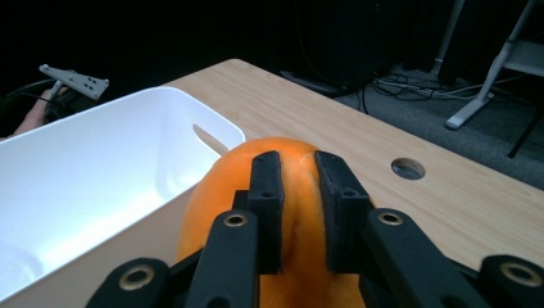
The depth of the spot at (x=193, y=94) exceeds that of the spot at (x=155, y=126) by 0.266 m.
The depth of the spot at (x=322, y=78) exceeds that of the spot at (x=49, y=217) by 1.520 m.
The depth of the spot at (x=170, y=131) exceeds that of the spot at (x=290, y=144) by 0.245 m.
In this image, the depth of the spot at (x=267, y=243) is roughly 0.076 m.
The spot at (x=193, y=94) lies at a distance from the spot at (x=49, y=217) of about 0.377 m.
